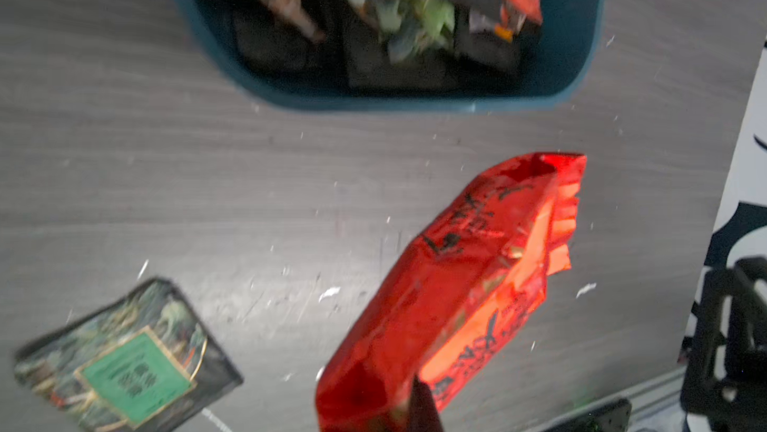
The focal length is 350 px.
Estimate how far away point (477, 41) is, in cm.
21.1
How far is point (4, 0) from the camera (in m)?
0.154
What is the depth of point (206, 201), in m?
0.206
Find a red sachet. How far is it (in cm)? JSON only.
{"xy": [464, 288], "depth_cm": 8.1}
